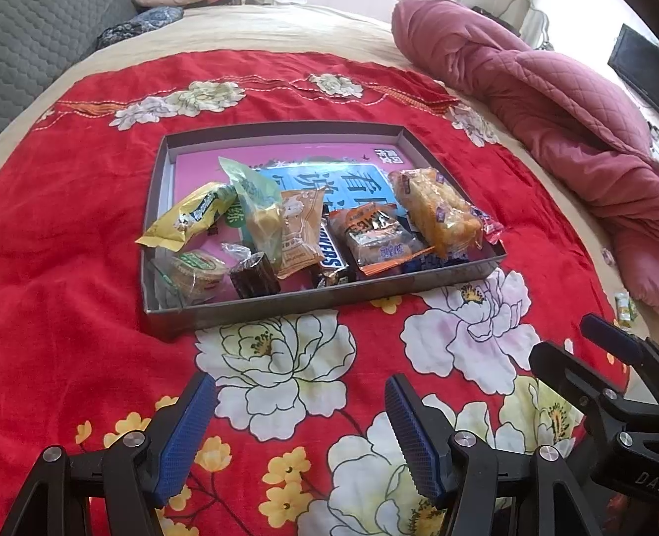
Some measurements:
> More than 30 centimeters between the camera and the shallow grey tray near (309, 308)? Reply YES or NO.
NO.
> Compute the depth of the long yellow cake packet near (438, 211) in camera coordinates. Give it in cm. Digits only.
23.0
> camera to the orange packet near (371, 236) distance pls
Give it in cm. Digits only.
22.7
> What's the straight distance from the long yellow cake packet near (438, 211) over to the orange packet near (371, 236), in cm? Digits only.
6.0
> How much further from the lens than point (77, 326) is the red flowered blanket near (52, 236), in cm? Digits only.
4.4
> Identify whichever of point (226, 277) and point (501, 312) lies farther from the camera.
point (501, 312)
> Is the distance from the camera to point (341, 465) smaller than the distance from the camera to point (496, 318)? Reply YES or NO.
YES.
